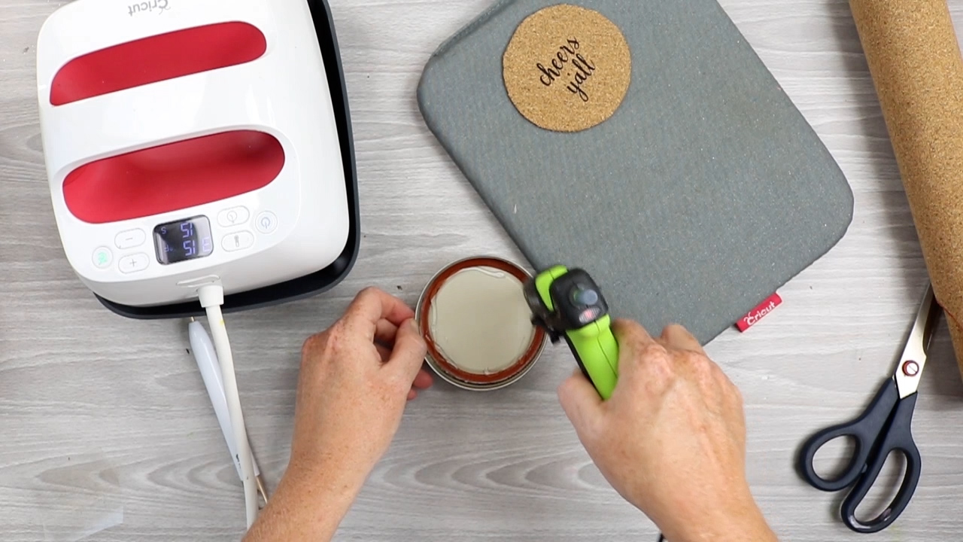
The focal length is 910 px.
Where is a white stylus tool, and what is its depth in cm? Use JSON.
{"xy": [217, 394], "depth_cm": 66.7}
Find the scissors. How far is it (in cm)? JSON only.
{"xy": [880, 431], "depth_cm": 68.6}
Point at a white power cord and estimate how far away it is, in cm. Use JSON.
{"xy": [230, 393], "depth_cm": 62.0}
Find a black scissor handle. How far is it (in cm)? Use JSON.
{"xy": [873, 467], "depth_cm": 67.8}
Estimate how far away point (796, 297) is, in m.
0.698
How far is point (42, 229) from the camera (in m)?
0.688
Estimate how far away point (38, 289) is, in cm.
68.7
